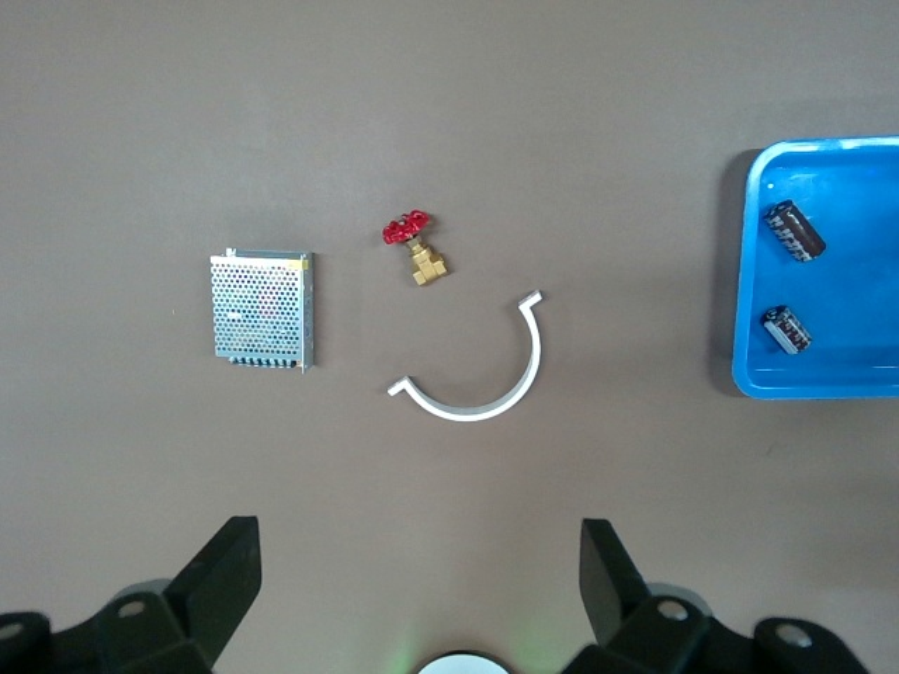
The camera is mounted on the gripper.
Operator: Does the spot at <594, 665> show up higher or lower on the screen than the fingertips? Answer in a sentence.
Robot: The spot at <594, 665> is lower in the photo.
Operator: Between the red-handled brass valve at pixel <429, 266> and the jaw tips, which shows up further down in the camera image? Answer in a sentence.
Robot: The jaw tips are further down in the camera image.
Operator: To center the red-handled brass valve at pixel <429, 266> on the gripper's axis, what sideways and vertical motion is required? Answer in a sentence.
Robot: It's 17 mm left and 107 mm up in the gripper's frame.
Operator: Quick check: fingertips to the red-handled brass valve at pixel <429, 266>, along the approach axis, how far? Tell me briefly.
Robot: 418 mm from the fingertips.
